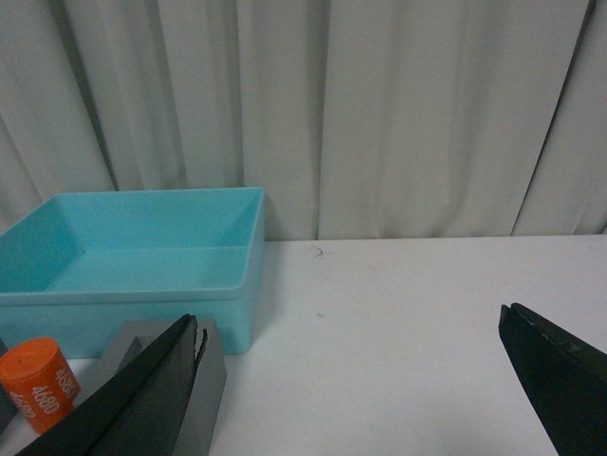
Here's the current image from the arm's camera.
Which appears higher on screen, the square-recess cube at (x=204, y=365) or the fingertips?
the fingertips
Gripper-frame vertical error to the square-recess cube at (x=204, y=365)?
19.1 cm down
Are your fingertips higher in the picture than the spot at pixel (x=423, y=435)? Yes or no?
yes
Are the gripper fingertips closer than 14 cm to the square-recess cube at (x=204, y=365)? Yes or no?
no
